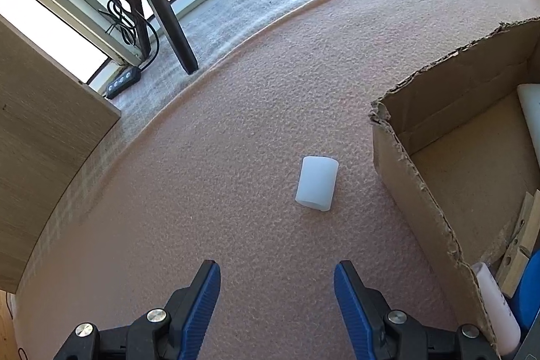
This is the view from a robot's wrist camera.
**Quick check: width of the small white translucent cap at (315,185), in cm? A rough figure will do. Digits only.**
2

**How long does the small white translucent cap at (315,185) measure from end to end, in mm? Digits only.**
30

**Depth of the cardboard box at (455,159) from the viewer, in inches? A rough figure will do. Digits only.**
5

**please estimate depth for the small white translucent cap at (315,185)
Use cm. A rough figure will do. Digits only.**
14

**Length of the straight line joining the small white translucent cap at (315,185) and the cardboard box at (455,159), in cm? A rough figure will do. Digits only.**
9

